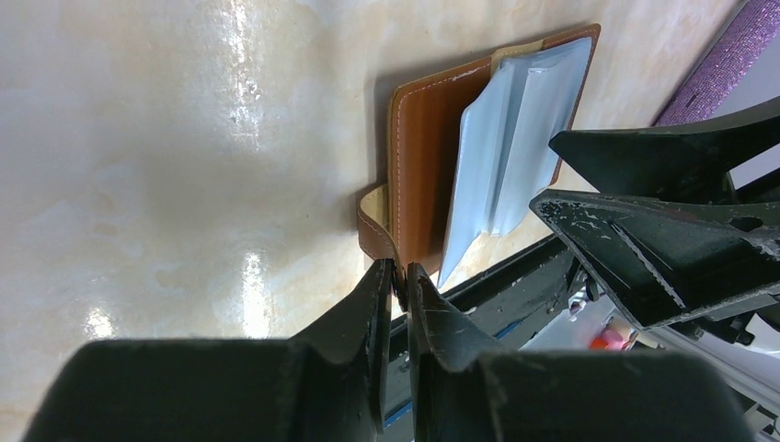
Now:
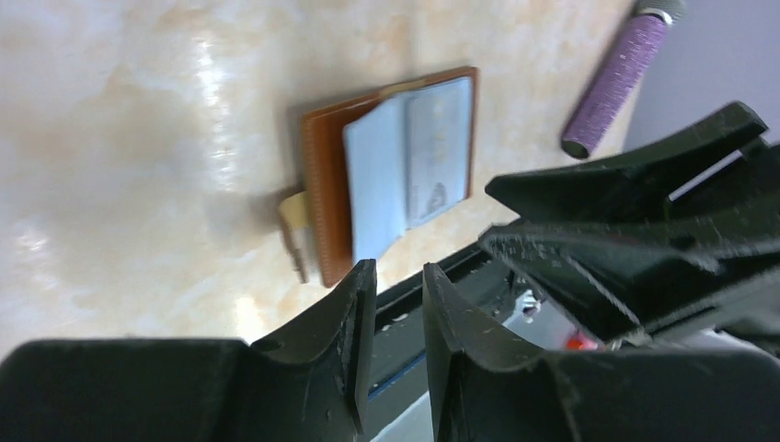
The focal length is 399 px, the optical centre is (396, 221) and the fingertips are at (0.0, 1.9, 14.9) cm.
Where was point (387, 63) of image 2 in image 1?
[508, 19]
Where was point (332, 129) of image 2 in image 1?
[429, 107]
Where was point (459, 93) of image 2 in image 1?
[574, 63]
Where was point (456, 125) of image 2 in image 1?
[563, 102]
